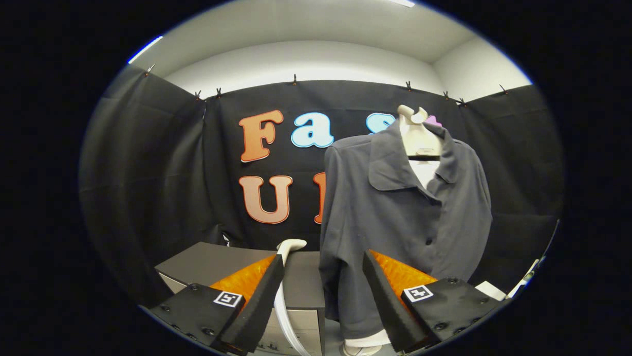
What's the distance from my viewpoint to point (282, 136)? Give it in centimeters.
About 96 centimeters.

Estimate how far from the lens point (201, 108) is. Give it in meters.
About 0.96 meters.

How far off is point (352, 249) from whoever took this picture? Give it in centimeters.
About 27 centimeters.

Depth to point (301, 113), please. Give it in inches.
About 38 inches.

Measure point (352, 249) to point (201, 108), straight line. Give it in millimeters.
About 1389 millimeters.

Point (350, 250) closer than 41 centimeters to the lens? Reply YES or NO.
YES.

